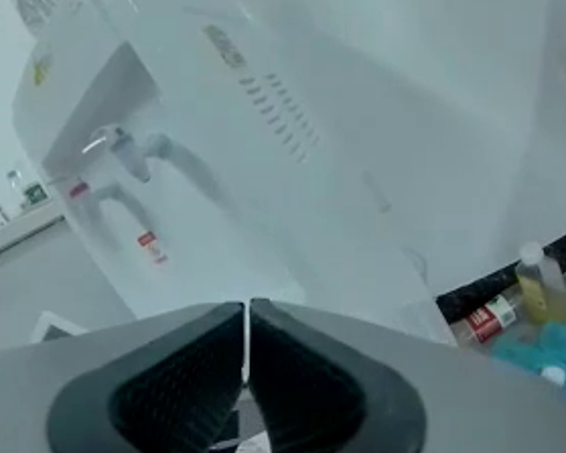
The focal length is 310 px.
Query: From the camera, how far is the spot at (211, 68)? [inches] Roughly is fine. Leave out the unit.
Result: 11
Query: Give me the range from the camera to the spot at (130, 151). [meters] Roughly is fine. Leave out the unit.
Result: 0.27
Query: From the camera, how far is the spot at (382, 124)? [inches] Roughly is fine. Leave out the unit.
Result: 21
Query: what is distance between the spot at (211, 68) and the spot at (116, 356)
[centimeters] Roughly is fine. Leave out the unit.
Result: 29
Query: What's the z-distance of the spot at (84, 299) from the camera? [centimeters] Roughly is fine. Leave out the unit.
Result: 80
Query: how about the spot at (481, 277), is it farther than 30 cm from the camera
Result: yes
